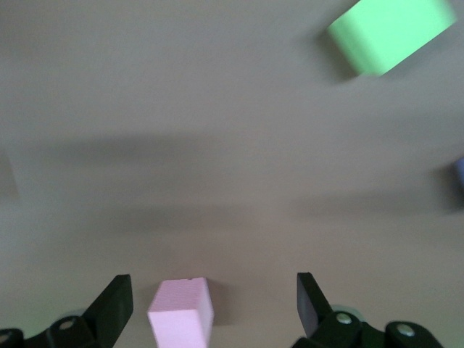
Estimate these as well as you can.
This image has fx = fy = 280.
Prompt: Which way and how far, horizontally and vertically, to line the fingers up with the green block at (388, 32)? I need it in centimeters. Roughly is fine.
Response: right by 14 / up by 17

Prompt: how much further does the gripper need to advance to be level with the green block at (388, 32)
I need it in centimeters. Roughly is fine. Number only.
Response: 8

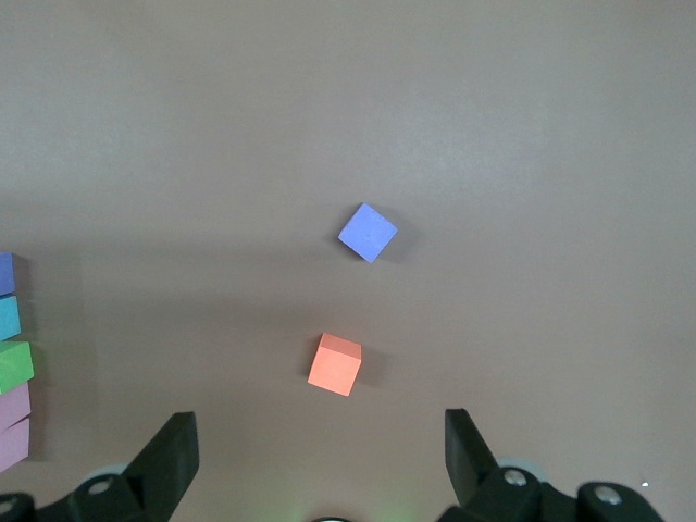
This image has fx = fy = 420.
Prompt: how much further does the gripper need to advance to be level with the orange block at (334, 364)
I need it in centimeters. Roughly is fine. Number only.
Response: 42

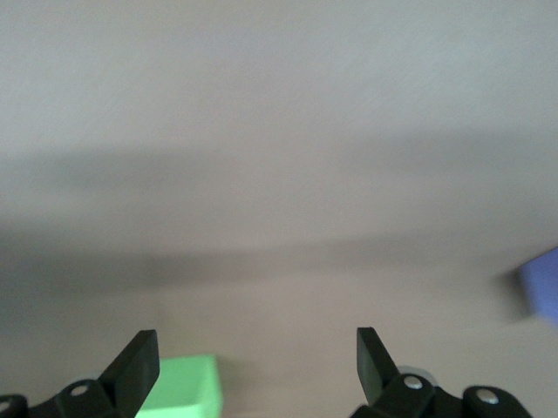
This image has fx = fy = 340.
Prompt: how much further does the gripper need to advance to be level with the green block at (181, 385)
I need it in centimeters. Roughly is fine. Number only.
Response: 12

